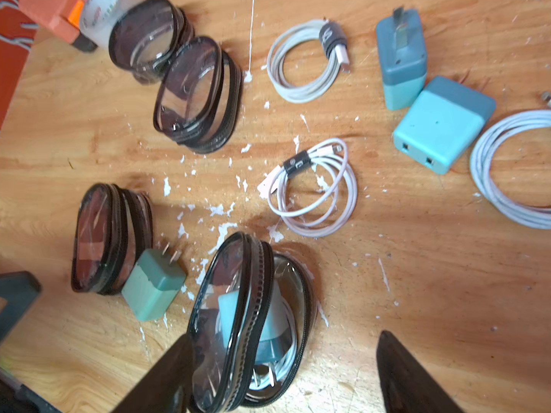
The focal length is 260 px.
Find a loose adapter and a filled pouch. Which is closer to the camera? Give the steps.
Loose adapter: at (152, 290), depth ~ 21.8 cm
Filled pouch: at (250, 325), depth ~ 13.8 cm
Depths: 13.8 < 21.8
Answer: filled pouch
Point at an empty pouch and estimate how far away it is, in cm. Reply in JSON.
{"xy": [106, 238], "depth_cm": 23.1}
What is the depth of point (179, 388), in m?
0.083
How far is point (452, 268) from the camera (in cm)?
16.2
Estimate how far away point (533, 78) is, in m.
0.169
